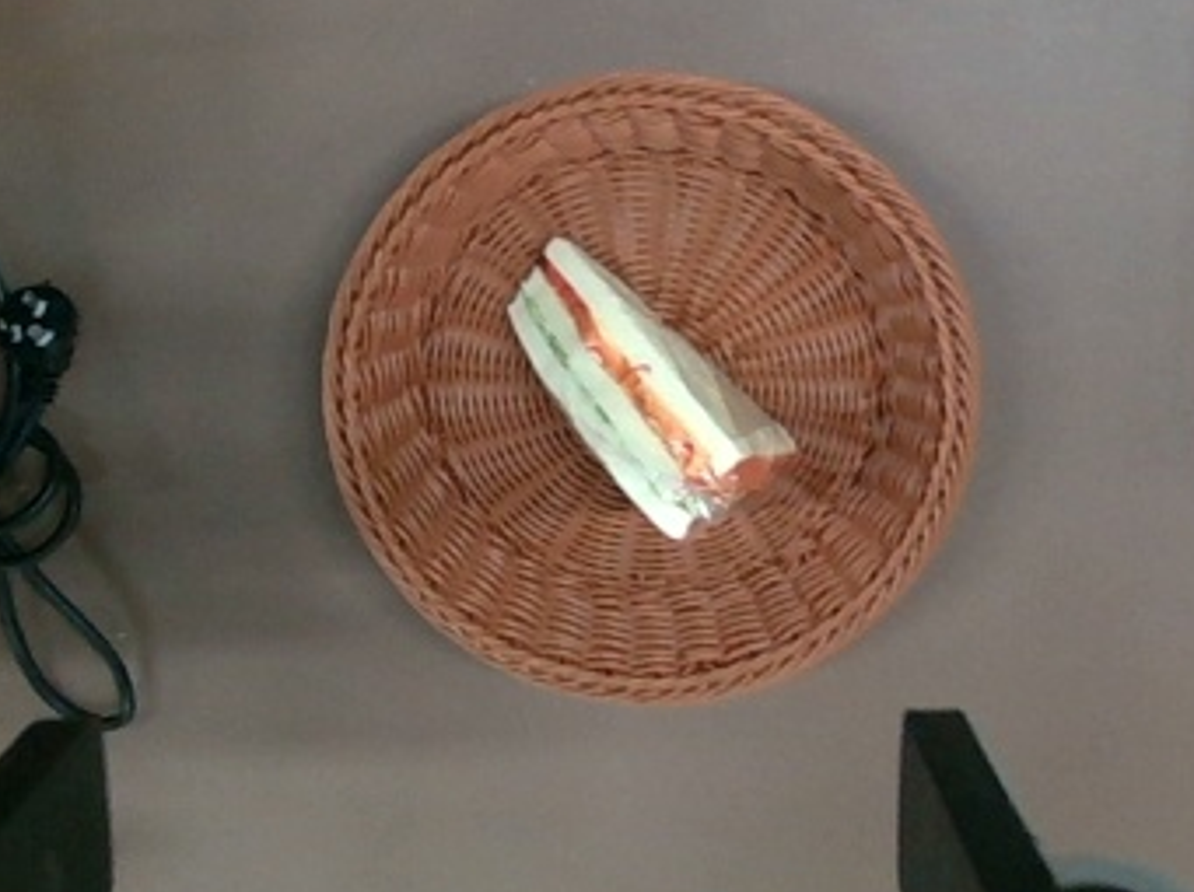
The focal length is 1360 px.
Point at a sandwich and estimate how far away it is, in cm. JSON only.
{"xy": [684, 442], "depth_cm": 55.0}
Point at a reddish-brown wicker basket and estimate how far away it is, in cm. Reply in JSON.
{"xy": [723, 197], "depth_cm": 63.7}
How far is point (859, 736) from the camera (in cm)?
70.5
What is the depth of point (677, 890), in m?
0.72
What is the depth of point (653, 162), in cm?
63.3
